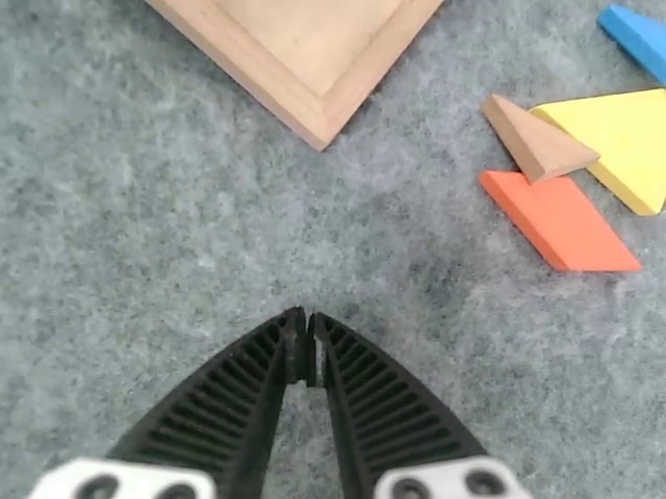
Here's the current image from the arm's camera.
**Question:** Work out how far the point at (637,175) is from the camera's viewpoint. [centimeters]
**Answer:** 18.3 cm

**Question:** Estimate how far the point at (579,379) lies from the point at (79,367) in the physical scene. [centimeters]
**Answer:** 16.8 cm

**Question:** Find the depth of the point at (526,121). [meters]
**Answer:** 0.164 m

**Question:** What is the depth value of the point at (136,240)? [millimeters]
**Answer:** 130 mm

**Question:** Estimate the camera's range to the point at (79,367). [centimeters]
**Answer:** 12.3 cm

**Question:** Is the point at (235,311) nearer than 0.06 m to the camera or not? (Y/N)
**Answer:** N

